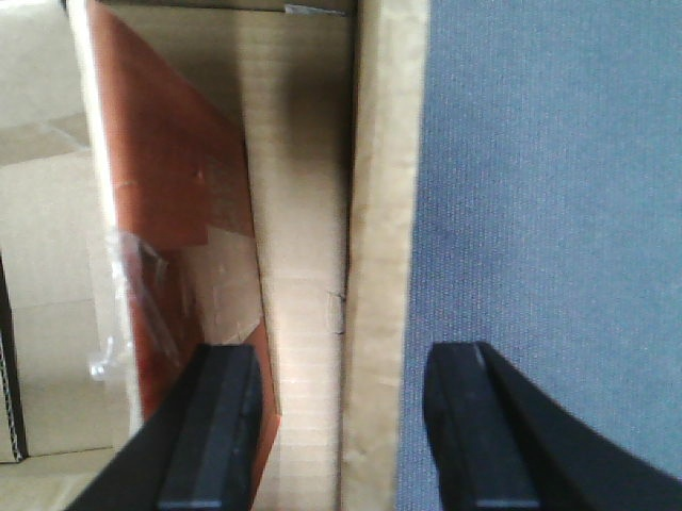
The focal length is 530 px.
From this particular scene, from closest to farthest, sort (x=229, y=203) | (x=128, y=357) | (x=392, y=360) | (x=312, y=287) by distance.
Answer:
(x=392, y=360), (x=128, y=357), (x=229, y=203), (x=312, y=287)

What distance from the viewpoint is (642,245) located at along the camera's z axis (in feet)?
0.875

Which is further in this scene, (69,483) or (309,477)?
(309,477)

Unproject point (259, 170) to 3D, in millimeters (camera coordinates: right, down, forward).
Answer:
(-38, -32, 251)

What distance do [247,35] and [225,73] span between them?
21mm

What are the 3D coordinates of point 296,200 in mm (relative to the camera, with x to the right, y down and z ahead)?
(-21, -18, 252)

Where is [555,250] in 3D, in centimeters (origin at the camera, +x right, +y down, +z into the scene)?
(10.9, 0.6, 26.9)

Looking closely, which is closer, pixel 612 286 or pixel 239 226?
pixel 239 226

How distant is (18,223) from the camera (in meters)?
0.255

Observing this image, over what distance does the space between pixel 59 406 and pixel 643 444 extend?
0.294m

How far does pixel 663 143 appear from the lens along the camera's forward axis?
0.263 meters

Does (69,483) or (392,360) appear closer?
(392,360)

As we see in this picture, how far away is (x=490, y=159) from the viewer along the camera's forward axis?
0.267 m

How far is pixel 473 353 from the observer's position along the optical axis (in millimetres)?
102

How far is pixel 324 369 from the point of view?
26.0 cm

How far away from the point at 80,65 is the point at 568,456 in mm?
108

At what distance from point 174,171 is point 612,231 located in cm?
22.1

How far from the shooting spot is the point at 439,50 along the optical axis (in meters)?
0.263

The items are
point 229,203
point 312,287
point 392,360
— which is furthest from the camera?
point 312,287

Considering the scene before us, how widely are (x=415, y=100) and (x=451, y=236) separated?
203 mm

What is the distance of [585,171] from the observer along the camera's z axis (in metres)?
0.266

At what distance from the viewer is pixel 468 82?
0.264 metres

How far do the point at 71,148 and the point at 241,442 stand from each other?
16.6 cm
